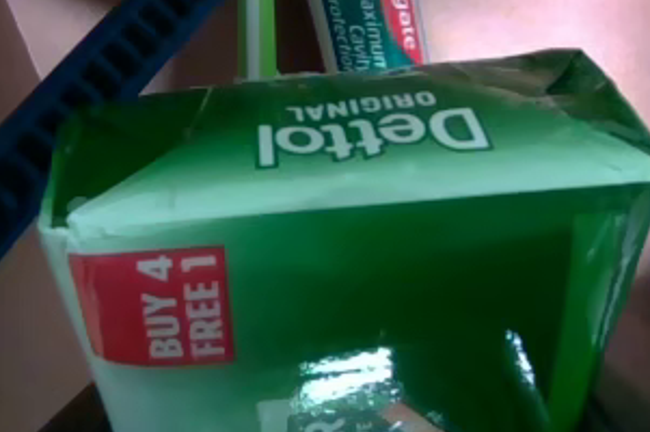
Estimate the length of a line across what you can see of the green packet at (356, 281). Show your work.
True span ≈ 4.8 cm
Opposite edges: (58, 288), (630, 276)
Span in the image = √((630 - 58)² + (288 - 276)²) = 572 px
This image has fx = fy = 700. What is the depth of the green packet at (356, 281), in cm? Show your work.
Distance = focal length · true span / span in the image = 700 · 4.8 / 572 = 5.9 cm
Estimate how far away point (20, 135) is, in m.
0.085
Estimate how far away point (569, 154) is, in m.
0.056
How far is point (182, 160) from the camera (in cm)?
5.5
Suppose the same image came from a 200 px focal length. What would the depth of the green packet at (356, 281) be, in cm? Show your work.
Distance = focal length · true span / span in the image = 200 · 4.8 / 572 = 1.7 cm
